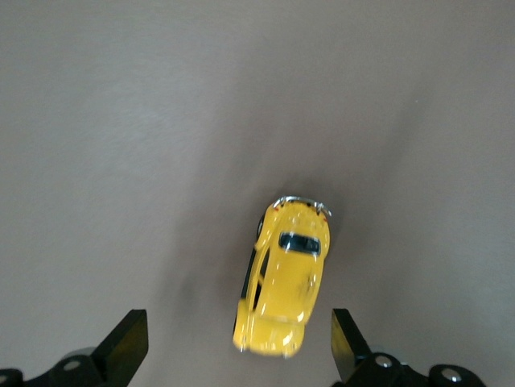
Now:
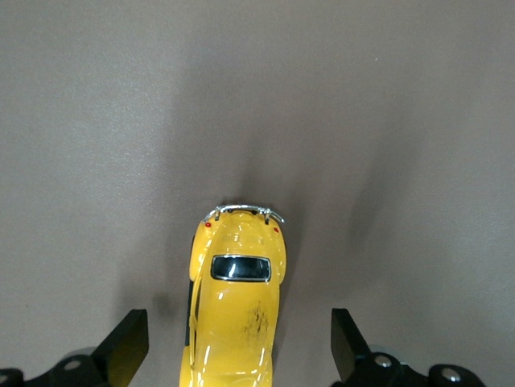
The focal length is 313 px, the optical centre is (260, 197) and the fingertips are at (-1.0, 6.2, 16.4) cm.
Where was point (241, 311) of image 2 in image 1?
[297, 273]
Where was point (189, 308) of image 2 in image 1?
[249, 270]
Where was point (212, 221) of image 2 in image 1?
[279, 207]
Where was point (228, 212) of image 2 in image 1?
[291, 202]
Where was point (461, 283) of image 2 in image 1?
[458, 284]
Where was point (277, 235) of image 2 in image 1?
[324, 223]
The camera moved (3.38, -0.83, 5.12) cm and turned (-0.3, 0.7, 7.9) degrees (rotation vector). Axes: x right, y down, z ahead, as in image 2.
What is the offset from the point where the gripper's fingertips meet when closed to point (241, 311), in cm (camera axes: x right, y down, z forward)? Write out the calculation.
Same point in image 1: (297, 273)
Lens distortion: small
Corrected for the turn = (297, 273) rotated by (0.3, -0.7, -7.9) degrees = (303, 266)
Parallax in x = 303 - 241 = 62 px
Pixels from centre = 303 - 260 = 43 px
Depth = (focal length * move right - pixels from centre * move ahead) / parallax = (313 * 3.38 - 43 * 5.12) / 62 = (1057.94 - 220.16) / 62 = 837.78 / 62 = 13.5 cm
Right of the camera = (x - centre x) * depth / focal length = (241 - 260) * 13.5 / 313 = -0.8 cm
Down from the camera = (y - centre y) * depth / focal length = (311 - 197) * 13.5 / 313 = 4.9 cm
Offset = (right, down, depth) - fingertips = (-0.8, 4.9, 13.5) - (-1.0, 6.2, 16.4) = (0.2, -1.3, -2.9) cm
Would the fingertips close on that exact spot? maybe
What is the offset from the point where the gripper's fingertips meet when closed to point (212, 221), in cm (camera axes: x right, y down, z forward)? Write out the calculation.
Same point in image 1: (279, 207)
Lens distortion: small
Corrected for the turn = (279, 207) rotated by (0.3, -0.7, -7.9) degrees = (276, 203)
Parallax in x = 276 - 212 = 64 px
Pixels from centre = 276 - 260 = 16 px
Depth = (focal length * move right - pixels from centre * move ahead) / parallax = (313 * 3.38 - 16 * 5.12) / 64 = (1057.94 - 81.92) / 64 = 976.02 / 64 = 15.3 cm
Right of the camera = (x - centre x) * depth / focal length = (212 - 260) * 15.3 / 313 = -2.3 cm
Down from the camera = (y - centre y) * depth / focal length = (221 - 197) * 15.3 / 313 = 1.2 cm
Offset = (right, down, depth) - fingertips = (-2.3, 1.2, 15.3) - (-1.0, 6.2, 16.4) = (-1.3, -5.0, -1.1) cm
Would the fingertips close on that exact spot? no
